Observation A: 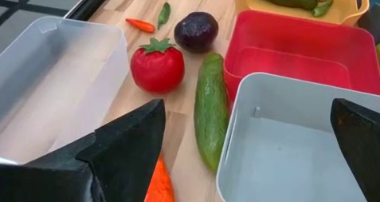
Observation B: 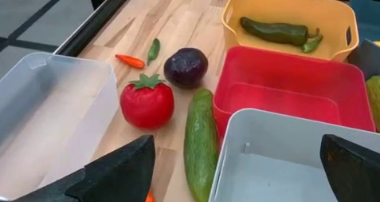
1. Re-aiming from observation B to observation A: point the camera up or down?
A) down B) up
A)
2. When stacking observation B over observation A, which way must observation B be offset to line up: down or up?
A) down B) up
B)
